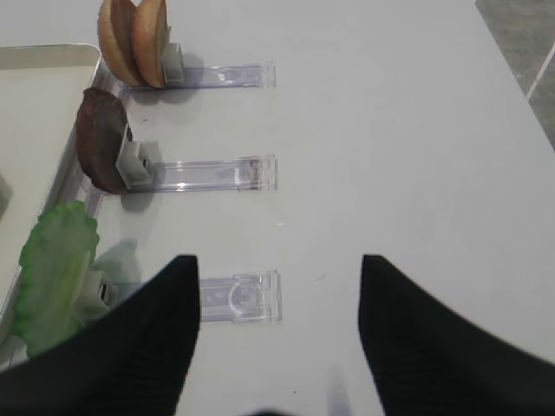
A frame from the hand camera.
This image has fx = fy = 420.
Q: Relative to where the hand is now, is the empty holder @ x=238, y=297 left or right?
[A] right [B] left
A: B
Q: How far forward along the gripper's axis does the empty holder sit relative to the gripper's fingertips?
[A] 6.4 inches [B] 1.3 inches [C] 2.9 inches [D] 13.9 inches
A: A
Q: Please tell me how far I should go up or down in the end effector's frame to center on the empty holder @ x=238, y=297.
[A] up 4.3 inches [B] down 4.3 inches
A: B
